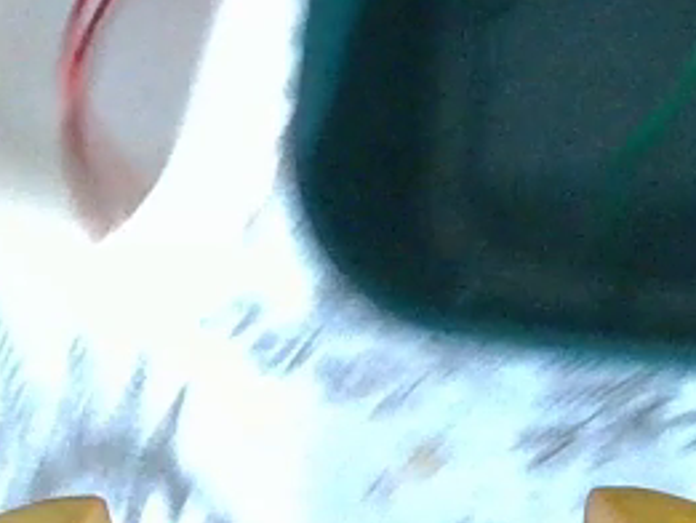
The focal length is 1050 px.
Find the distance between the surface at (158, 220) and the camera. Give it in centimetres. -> 28.7 centimetres
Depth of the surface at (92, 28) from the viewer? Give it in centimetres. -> 38.2 centimetres
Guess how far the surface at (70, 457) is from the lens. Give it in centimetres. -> 36.1 centimetres
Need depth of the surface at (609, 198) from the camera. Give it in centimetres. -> 28.6 centimetres
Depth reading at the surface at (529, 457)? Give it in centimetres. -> 29.1 centimetres
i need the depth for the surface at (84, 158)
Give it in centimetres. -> 37.4 centimetres
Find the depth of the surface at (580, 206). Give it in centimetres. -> 28.9 centimetres
